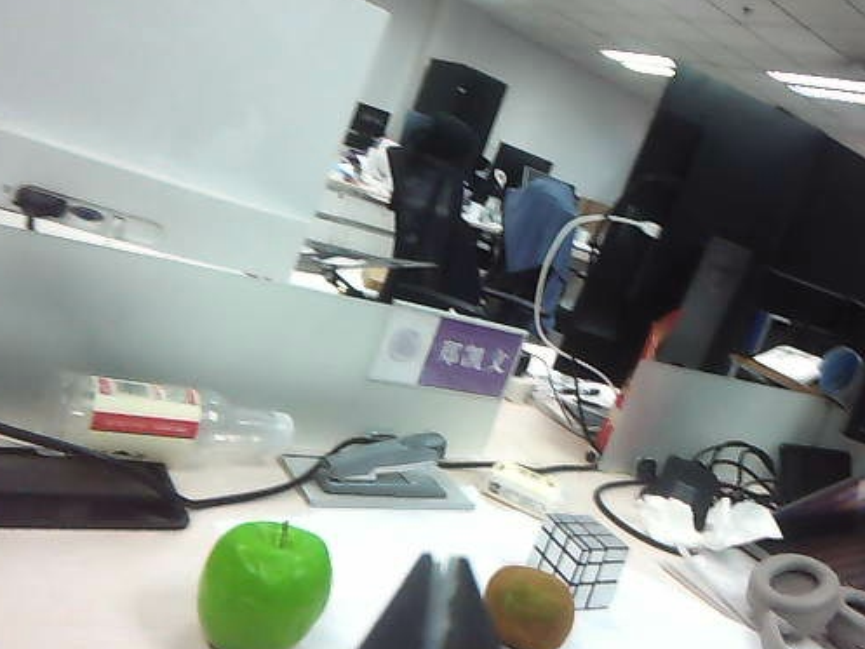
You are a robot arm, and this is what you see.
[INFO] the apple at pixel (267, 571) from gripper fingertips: 42.8 cm
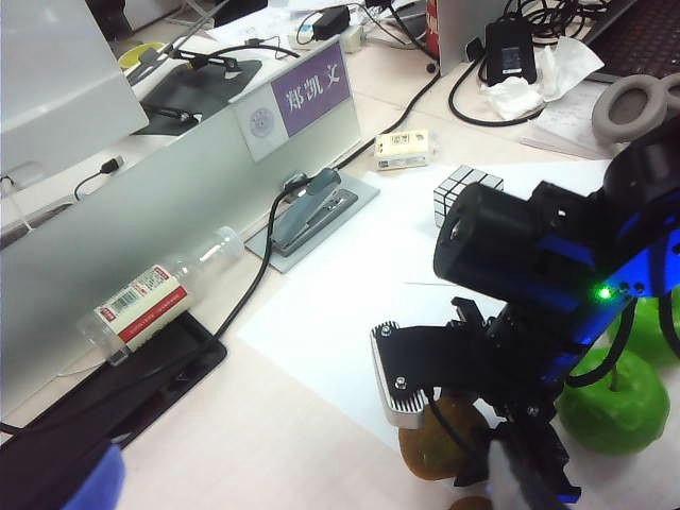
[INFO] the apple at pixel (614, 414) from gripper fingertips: 33.8 cm
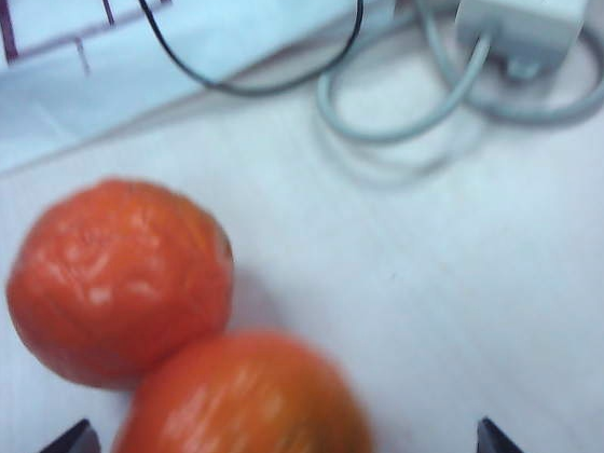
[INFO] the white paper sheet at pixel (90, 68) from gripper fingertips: 24.1 cm
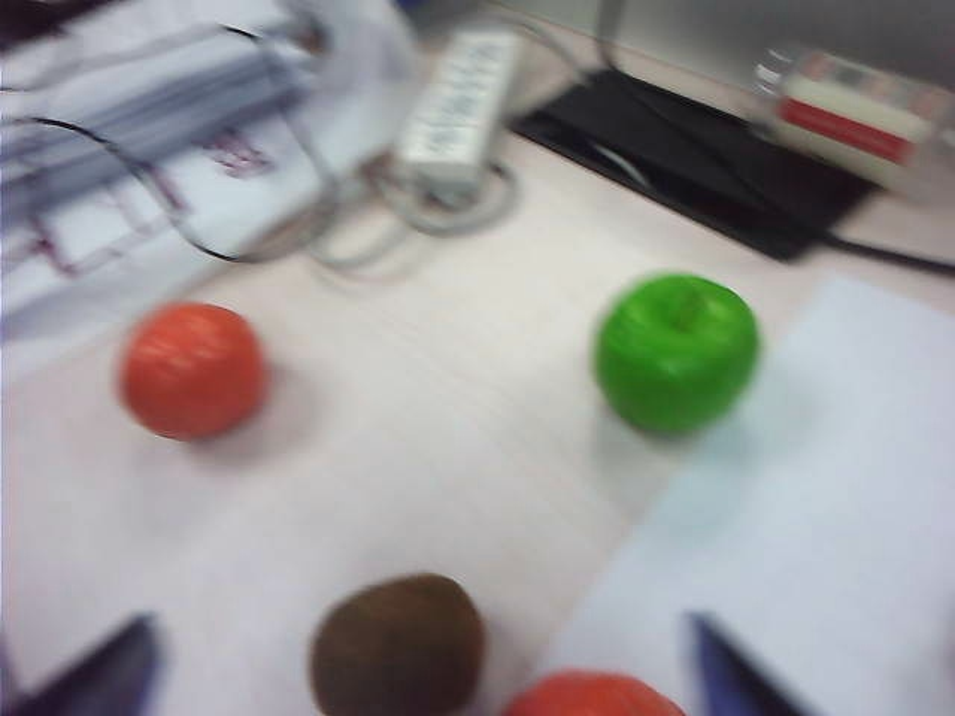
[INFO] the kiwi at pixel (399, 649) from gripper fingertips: 18.2 cm
